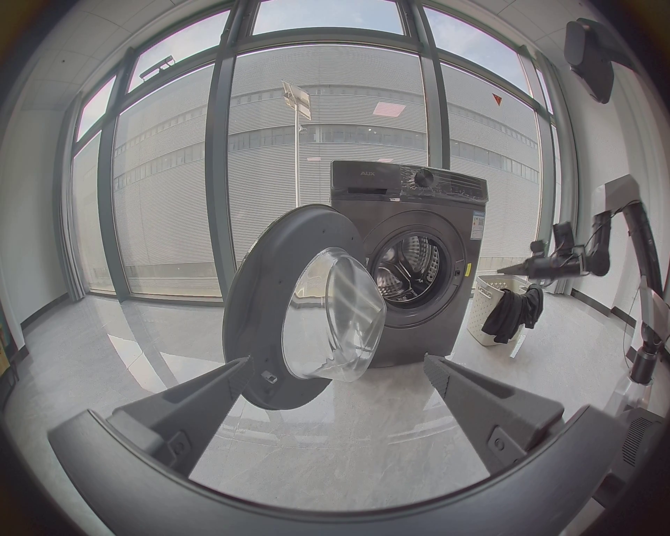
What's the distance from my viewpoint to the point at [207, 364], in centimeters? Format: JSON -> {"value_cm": 73.2}
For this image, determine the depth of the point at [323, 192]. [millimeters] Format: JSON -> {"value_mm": 1122}
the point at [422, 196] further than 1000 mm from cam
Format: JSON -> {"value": false}
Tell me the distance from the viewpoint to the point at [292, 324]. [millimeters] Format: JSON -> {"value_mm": 276}
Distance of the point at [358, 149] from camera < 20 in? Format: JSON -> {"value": false}
